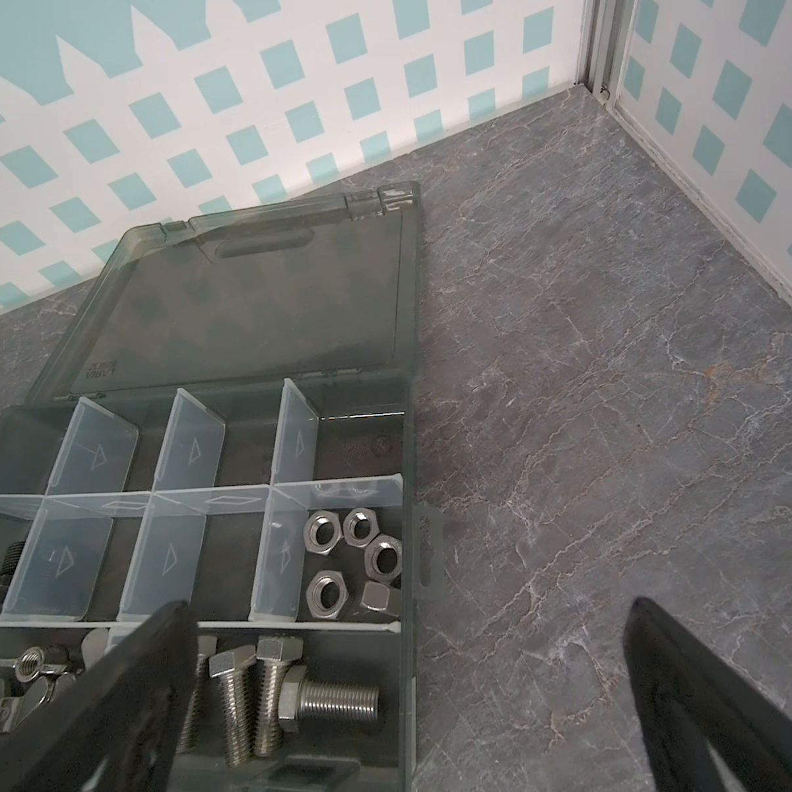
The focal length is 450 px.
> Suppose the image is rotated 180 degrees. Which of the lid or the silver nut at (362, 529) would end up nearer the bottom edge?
the lid
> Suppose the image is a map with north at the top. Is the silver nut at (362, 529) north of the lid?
no
